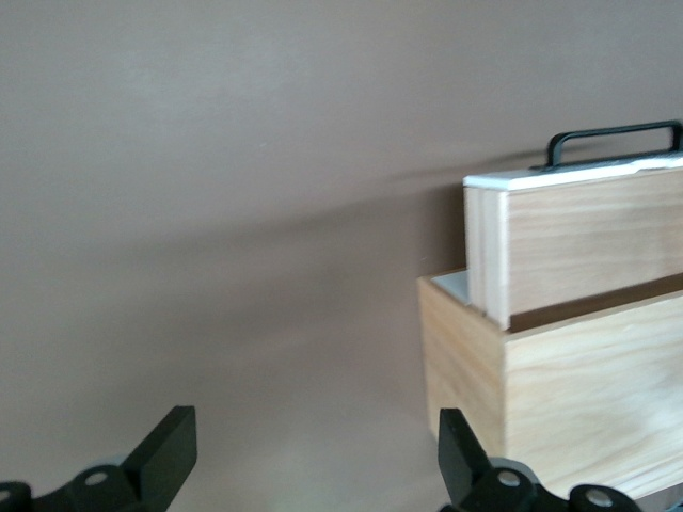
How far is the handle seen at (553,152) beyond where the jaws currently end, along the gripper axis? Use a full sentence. The remaining forward travel before the fingers are even with the handle seen at (553,152) is 26.1 centimeters.
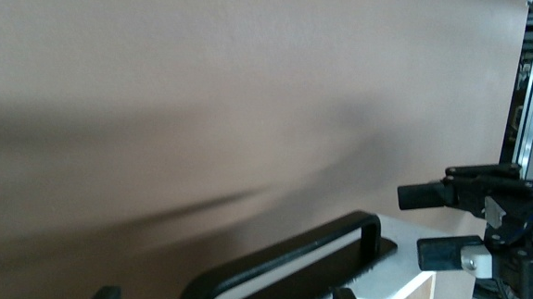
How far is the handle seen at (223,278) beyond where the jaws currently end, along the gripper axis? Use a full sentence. The remaining forward travel before the fingers are even with the handle seen at (223,278) is 1.3 centimeters.
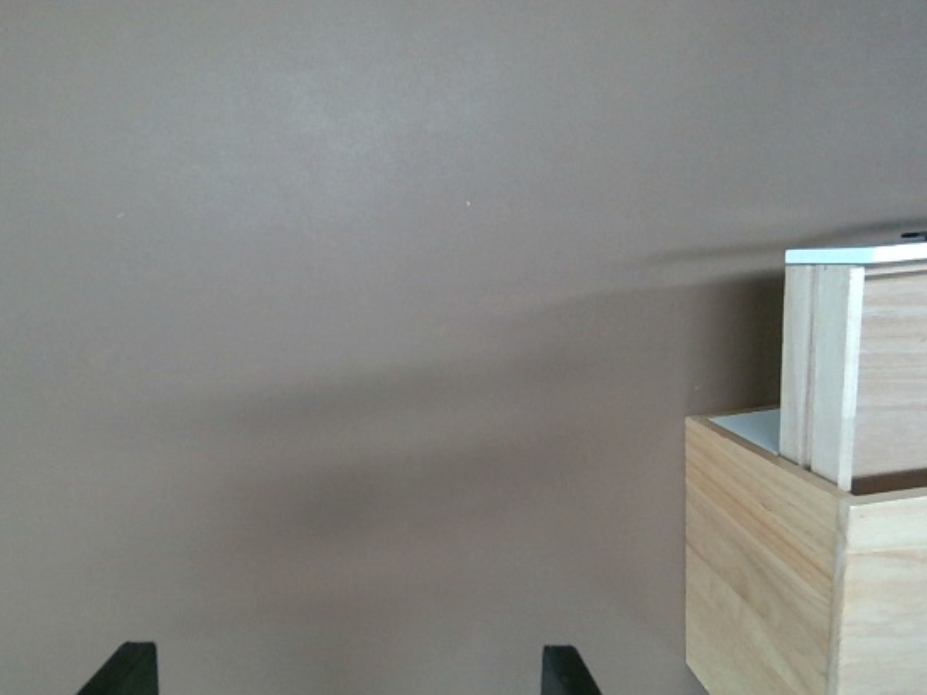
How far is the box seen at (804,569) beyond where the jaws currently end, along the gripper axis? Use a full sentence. The remaining forward travel before the fingers are even with the box seen at (804,569) is 26.1 centimeters.
